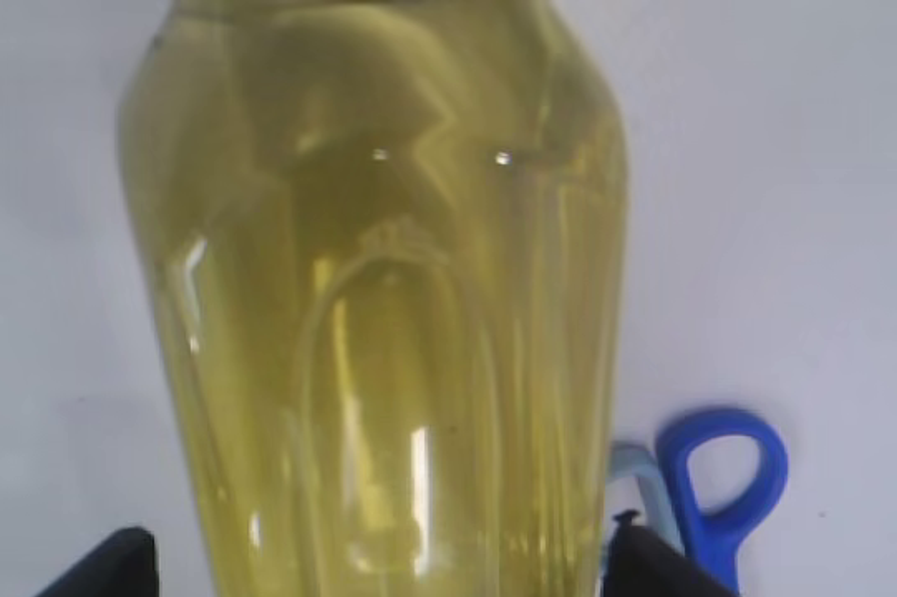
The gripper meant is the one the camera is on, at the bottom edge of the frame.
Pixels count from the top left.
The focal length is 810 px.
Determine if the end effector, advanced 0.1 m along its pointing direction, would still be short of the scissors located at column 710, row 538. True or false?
false
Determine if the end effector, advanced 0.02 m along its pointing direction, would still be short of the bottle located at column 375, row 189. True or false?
true
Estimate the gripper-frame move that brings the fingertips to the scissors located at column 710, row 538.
0.076 m to the right, then 0.030 m down, then 0.061 m forward
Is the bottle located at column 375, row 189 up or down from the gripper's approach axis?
up
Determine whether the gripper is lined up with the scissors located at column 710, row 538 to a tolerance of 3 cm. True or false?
false
